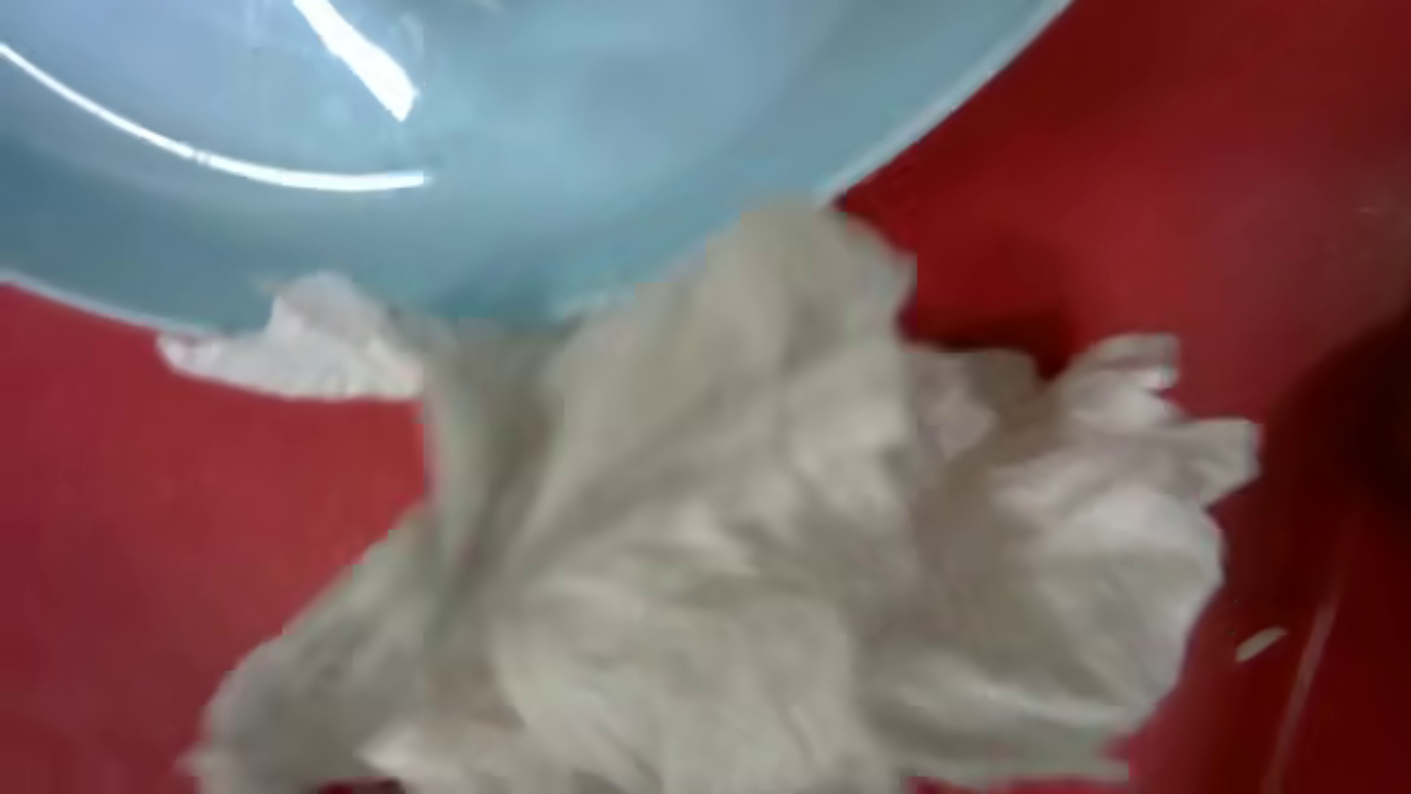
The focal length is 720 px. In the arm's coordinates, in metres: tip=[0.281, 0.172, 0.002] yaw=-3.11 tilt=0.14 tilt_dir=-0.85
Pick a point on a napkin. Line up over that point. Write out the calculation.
Napkin: at (750, 552)
Where the gripper would land: (706, 600)
Gap right in the image ≈ 0.007 m
Gap up in the image ≈ 0.031 m
Image right, in the arm's axes = (cos(yaw), sin(yaw)) = (cos(-3.11), sin(-3.11)) = (-1.000, -0.032)
Image up, in the arm's axes = (-sin(yaw), cos(yaw)) = (0.032, -1.000)
Move = gap right × image right + gap up × image up = 0.007 × (-1.000, -0.032) + 0.031 × (0.032, -1.000) = (-0.006, -0.031) m
New position = tip + move = (0.281, 0.172) + (-0.006, -0.031) = (0.275, 0.141) m
Distance to move = √((-0.006)² + (-0.031)²) = 0.032 m
Lined up before moving (within 0.02 m)? 0.032 ≥ 0.02, so no
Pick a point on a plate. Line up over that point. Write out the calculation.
Plate: at (510, 157)
Where the gripper would land: (706, 600)
Gap right in the image ≈ -0.023 m
Gap up in the image ≈ 0.063 m
Image right, in the arm's axes = (cos(yaw), sin(yaw)) = (cos(-3.11), sin(-3.11)) = (-1.000, -0.032)
Image up, in the arm's axes = (-sin(yaw), cos(yaw)) = (0.032, -1.000)
Move = gap right × image right + gap up × image up = -0.023 × (-1.000, -0.032) + 0.063 × (0.032, -1.000) = (0.025, -0.062) m
New position = tip + move = (0.281, 0.172) + (0.025, -0.062) = (0.306, 0.110) m
Distance to move = √(0.025² + (-0.062)²) = 0.067 m
Lined up before moving (within 0.02 m)? 0.067 ≥ 0.02, so no
